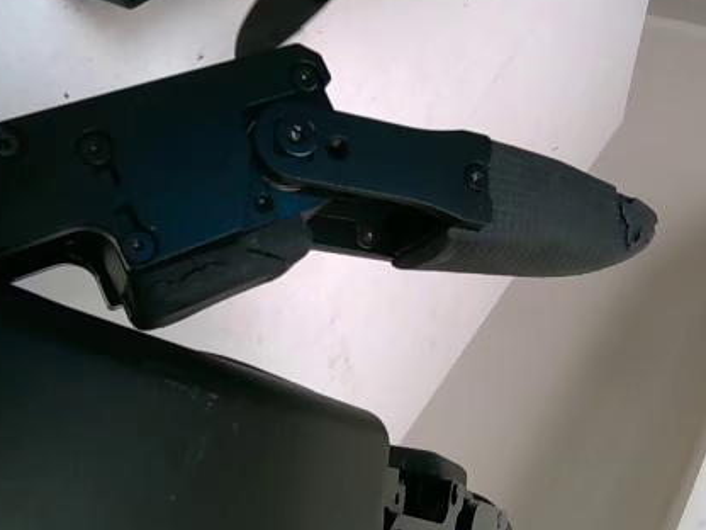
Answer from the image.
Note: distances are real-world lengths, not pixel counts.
How far is the spot at (705, 464) to the spot at (630, 211)?
around 585 mm
From this vantage point, how far off is the spot at (106, 152)?
around 77 mm
Tell me the distance from the camera to the spot at (705, 464).
around 603 mm
Depth of the spot at (97, 473) from the viewer?
around 62 mm
How far away from the viewer does the spot at (175, 65) sit?
around 248 mm
